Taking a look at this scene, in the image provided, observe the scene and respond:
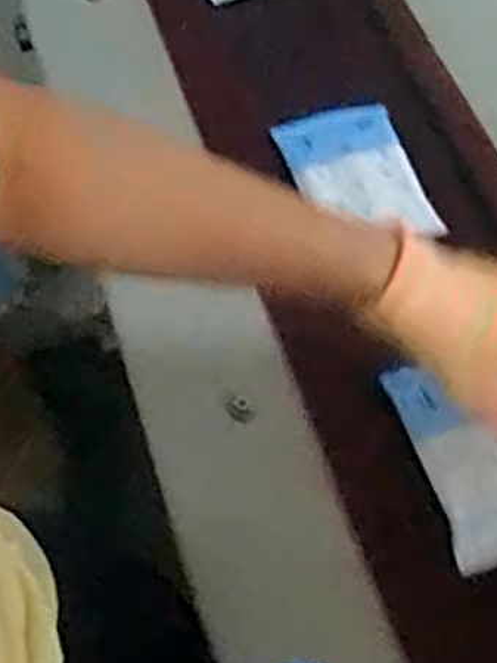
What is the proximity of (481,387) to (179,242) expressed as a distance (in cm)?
16.2

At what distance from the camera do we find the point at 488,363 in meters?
0.475

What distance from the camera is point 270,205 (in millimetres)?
465

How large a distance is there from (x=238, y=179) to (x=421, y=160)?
285 mm

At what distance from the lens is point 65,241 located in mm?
479

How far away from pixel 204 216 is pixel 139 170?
37mm

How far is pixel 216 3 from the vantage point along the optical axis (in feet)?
2.681

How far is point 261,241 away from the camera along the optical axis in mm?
466

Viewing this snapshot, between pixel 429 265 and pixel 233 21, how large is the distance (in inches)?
16.15

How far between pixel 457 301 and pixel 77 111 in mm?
199

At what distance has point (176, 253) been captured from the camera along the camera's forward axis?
0.476 meters

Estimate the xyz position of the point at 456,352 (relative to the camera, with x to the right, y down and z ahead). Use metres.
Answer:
(0.100, 0.010, 0.471)

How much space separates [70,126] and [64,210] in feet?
0.128

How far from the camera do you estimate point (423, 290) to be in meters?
0.473

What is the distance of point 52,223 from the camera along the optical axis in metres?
0.477

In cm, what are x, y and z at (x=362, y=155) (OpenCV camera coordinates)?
(8.1, -12.5, 70.2)

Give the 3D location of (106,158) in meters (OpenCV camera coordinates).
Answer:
(-0.065, -0.080, 0.467)

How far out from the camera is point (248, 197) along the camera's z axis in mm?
466
